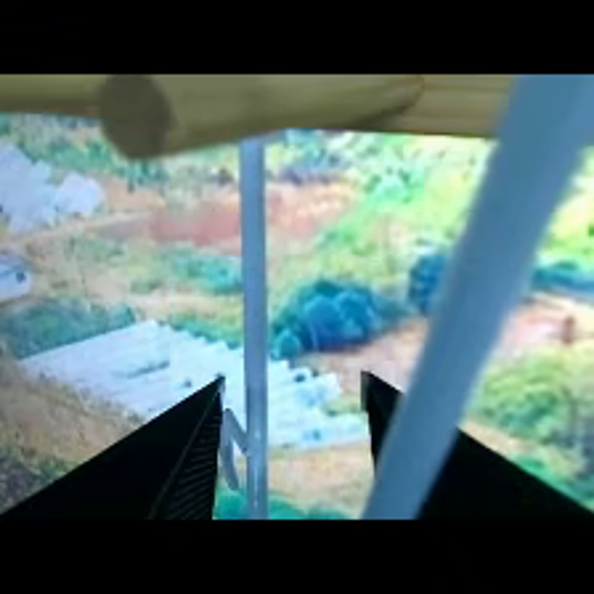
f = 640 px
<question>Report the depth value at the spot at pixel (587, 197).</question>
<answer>13.9 cm</answer>
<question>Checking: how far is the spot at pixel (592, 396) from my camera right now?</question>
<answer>15.0 cm</answer>
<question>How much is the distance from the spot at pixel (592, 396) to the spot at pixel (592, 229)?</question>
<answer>4.0 cm</answer>
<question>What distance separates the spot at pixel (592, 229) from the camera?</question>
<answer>14.1 cm</answer>
